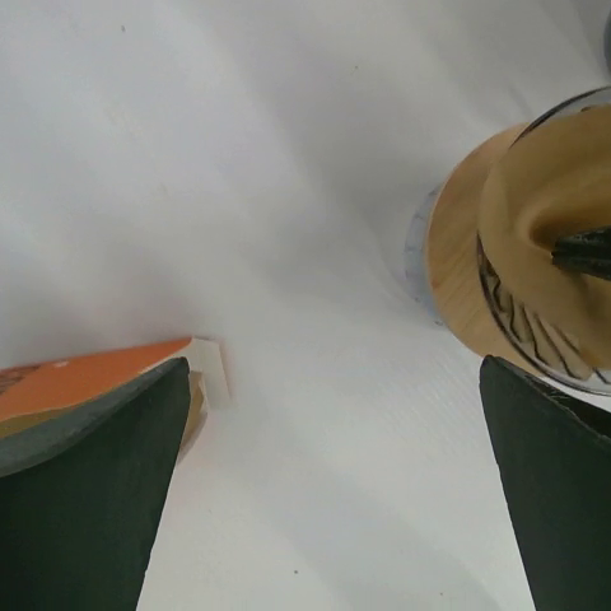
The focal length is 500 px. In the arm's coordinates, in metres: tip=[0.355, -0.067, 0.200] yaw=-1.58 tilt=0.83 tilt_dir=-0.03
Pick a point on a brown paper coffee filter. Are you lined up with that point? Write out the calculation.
Brown paper coffee filter: at (603, 166)
Spot straight below the gripper: (333, 322)
Offset right in the picture ≈ 0.088 m
Offset up in the picture ≈ 0.064 m
Picture right, in the arm's axes = (cos(yaw), sin(yaw)) = (cos(-1.58), sin(-1.58)) = (-0.009, -1.000)
Picture up, in the arm's axes = (-sin(yaw), cos(yaw)) = (1.000, -0.009)
Move = offset right * picture right + offset up * picture up = 0.088 * (-0.009, -1.000) + 0.064 * (1.000, -0.009) = (0.063, -0.089) m
Target = tip + move = (0.355, -0.067) + (0.063, -0.089) = (0.418, -0.156) m
Distance to move = sqrt(0.063^2 + (-0.089)^2) = 0.109 m
Lined up (within 0.02 m)? 0.109 >= 0.02, so no
